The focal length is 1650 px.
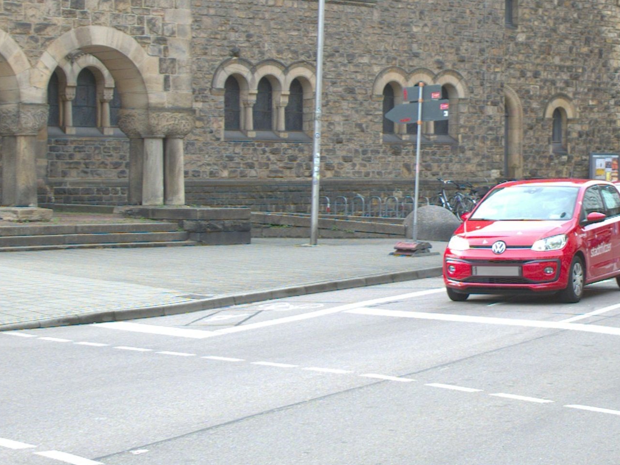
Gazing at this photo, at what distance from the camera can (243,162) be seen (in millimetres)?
41052

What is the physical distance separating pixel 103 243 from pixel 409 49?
58.9ft

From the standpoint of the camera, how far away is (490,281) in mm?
19601

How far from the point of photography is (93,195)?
38267 mm

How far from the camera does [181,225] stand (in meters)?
30.0

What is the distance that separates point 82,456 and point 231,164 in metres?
32.1

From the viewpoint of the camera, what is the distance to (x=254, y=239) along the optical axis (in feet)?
99.3

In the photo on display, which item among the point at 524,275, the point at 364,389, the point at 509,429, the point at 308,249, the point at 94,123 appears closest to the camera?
the point at 509,429

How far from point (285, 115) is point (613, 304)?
77.1 ft

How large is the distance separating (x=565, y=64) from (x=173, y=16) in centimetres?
2158

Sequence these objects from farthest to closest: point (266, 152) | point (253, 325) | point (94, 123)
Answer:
1. point (266, 152)
2. point (94, 123)
3. point (253, 325)

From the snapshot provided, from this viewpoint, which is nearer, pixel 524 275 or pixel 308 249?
pixel 524 275

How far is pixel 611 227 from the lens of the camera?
20.3 meters

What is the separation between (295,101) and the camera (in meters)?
42.3

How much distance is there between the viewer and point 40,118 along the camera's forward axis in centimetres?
2931

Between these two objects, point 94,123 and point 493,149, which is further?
point 493,149

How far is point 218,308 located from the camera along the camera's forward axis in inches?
769

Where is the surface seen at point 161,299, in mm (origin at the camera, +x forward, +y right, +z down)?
(19575, -1758, 796)

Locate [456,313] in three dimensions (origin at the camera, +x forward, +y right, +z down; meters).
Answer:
(18.72, 1.66, 0.91)

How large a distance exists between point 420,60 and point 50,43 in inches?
680

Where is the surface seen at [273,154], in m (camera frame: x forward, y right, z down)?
(41.70, -0.92, -1.95)

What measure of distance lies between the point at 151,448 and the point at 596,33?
143 ft

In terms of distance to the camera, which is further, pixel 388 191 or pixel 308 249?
pixel 388 191
